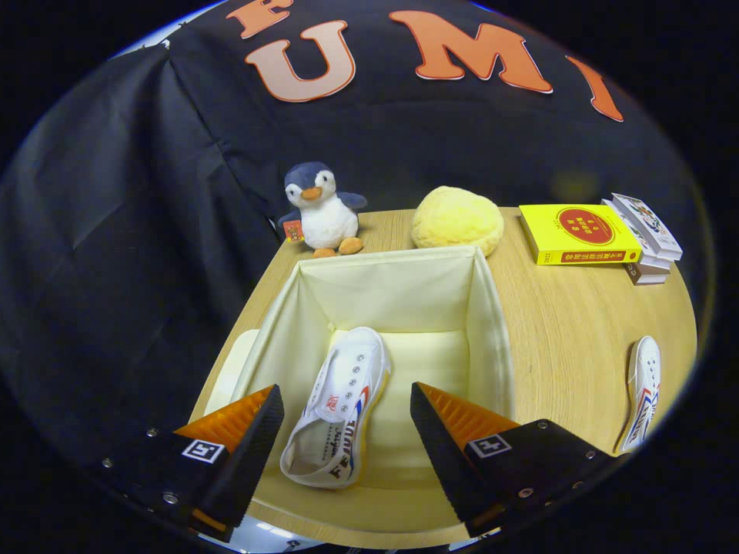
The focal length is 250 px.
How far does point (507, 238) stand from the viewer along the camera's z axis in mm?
474

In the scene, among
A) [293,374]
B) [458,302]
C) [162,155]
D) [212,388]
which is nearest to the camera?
[293,374]

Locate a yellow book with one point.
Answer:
(577, 233)

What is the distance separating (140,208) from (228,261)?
374 mm

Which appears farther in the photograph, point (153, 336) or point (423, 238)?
point (153, 336)

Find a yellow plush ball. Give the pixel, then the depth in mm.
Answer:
(456, 220), 375 mm

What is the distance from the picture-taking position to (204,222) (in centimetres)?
66.3

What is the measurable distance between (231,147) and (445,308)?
2.683 ft

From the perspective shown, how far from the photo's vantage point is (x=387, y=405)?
0.275m

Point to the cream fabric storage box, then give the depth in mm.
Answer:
[487,323], 205 mm

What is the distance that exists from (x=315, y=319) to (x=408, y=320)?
0.391 ft

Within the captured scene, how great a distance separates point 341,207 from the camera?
1.527ft

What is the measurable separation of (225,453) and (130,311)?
0.712 metres

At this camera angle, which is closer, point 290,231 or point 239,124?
point 290,231

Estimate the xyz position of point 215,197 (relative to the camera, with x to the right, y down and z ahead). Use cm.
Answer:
(-48.6, -30.3, 66.6)

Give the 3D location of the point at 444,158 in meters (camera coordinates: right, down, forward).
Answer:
(0.200, -0.349, 0.569)

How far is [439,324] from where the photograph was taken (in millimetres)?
320

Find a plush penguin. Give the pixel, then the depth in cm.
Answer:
[319,211], 45.0 cm

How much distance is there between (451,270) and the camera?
0.250 metres

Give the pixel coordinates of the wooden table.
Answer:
(575, 323)

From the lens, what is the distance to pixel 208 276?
71.6 cm

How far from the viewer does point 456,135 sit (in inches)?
20.06
